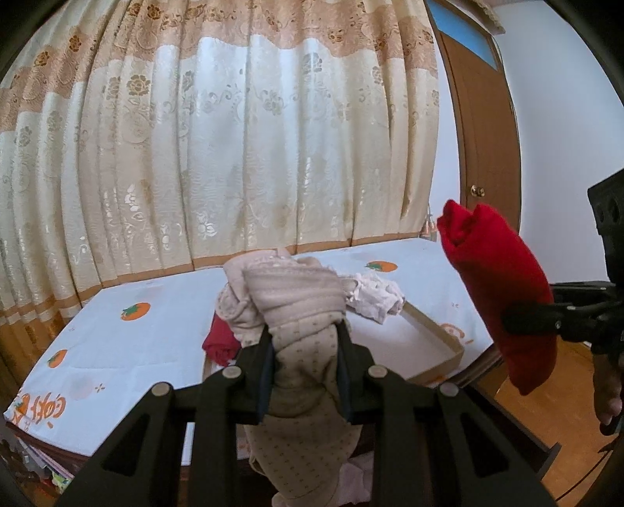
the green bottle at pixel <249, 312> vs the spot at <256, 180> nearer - not in view
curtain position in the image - <234, 156>
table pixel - <137, 351>
